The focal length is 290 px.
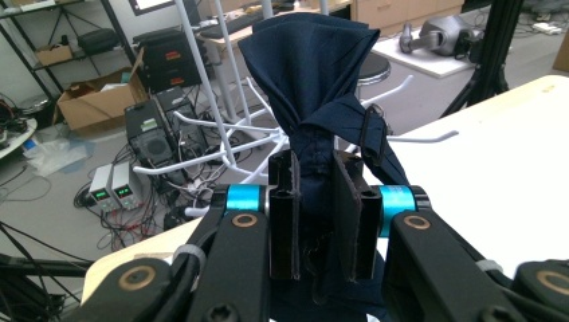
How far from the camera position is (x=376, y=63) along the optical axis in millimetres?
1362

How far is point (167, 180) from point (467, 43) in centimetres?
217.9

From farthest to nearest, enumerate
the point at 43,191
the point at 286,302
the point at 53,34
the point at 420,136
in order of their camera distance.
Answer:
the point at 53,34, the point at 43,191, the point at 420,136, the point at 286,302

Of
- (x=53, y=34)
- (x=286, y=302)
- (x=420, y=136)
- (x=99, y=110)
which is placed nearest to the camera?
(x=286, y=302)

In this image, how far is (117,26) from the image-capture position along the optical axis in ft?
7.497

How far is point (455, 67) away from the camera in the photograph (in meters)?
2.003

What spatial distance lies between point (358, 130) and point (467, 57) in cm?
249.1

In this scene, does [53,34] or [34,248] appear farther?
[53,34]

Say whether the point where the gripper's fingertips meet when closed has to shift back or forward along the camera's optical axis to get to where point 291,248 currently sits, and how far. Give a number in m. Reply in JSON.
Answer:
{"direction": "back", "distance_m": 0.031}

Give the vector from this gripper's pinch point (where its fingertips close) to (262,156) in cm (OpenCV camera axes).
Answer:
(-13.6, -3.2, 153.4)

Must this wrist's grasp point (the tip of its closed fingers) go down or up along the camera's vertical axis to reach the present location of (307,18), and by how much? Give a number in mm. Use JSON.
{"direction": "up", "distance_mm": 56}

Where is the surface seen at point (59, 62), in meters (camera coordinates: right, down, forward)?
(-1.749, -0.765, 2.244)

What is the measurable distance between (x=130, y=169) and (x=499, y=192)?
1.587 m

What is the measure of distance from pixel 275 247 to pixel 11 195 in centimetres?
239.4

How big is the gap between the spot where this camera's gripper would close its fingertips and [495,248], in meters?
0.334

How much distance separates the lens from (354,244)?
0.247ft

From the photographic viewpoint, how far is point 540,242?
331 millimetres

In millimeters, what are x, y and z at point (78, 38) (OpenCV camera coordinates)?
(-1608, -956, 2252)

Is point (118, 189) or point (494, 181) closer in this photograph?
point (494, 181)

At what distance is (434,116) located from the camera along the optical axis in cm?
170.5

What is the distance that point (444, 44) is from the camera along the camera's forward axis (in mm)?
2097

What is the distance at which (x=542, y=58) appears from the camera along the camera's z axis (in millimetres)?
2041

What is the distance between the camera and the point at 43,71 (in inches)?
94.90

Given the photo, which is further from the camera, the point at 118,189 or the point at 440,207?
the point at 118,189

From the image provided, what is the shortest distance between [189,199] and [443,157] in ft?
4.142

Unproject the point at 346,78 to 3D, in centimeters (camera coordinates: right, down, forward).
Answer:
(2.0, -2.6, 9.3)

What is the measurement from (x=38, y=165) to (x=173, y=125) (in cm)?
123.8
